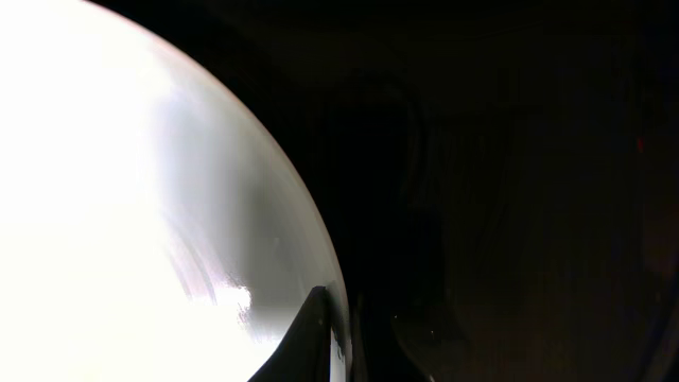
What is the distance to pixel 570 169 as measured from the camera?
0.096 m

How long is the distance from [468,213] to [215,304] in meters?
0.077

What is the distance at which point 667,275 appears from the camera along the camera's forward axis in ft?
0.322

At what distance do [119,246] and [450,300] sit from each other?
9.8cm

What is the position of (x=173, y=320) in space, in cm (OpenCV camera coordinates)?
(-4.9, 3.9, 10.2)

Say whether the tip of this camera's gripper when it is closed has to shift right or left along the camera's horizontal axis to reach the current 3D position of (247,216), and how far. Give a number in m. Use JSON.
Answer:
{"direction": "left", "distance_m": 0.024}

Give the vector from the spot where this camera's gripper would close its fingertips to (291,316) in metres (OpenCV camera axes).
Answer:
(-0.013, 0.002, 0.004)

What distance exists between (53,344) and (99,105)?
0.253 feet

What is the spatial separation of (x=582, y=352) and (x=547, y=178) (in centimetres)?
5.4

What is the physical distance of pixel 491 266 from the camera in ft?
0.328

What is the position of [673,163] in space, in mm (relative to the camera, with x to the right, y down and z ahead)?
(93, -7, 94)

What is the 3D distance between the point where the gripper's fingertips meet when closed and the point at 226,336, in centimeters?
3.4

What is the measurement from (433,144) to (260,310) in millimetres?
68

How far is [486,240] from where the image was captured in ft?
0.325

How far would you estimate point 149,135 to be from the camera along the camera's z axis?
0.305 feet

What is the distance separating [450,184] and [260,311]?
6.5cm

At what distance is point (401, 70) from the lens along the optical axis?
9.4 cm

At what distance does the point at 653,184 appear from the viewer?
0.095 meters

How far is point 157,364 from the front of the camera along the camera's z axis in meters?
0.105

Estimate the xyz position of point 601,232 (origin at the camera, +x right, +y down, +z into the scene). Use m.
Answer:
(0.076, 0.012, 0.097)

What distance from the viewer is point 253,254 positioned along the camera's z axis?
9.7 centimetres
